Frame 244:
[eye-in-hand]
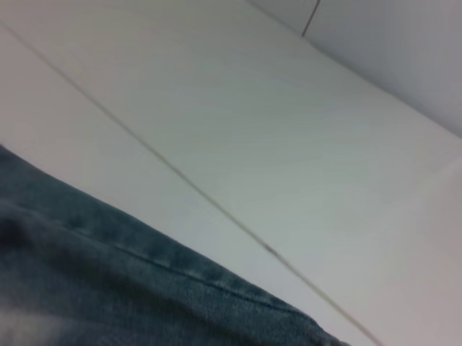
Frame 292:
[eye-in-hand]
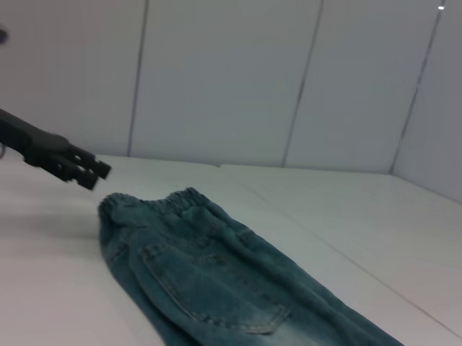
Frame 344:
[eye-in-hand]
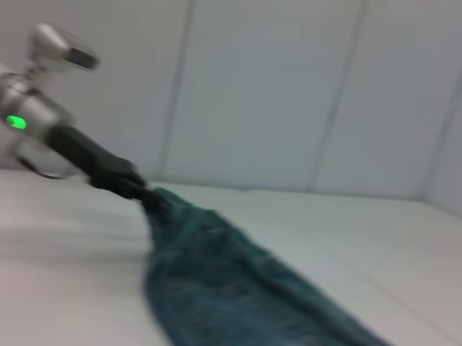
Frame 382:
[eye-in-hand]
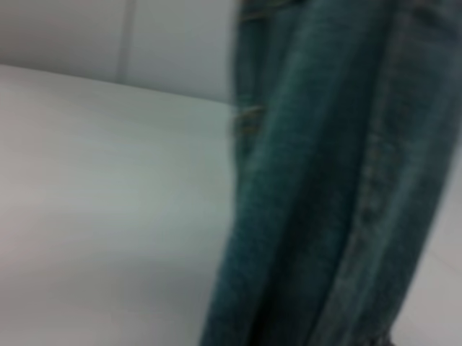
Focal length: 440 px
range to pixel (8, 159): 37.7cm
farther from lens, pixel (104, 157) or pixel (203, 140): pixel (203, 140)
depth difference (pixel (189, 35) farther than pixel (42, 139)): 25.3cm
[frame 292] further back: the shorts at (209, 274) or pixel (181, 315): the shorts at (209, 274)
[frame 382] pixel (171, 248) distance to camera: 32.6cm
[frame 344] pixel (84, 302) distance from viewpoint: 43.4cm
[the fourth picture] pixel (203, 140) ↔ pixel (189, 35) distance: 20.5cm
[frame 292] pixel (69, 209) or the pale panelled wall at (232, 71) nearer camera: pixel (69, 209)
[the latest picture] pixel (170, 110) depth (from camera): 65.8cm
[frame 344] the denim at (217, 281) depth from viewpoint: 51.2cm
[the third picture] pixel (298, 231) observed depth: 79.0cm
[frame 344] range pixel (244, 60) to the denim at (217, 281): 50.4cm
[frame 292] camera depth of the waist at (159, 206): 59.5cm
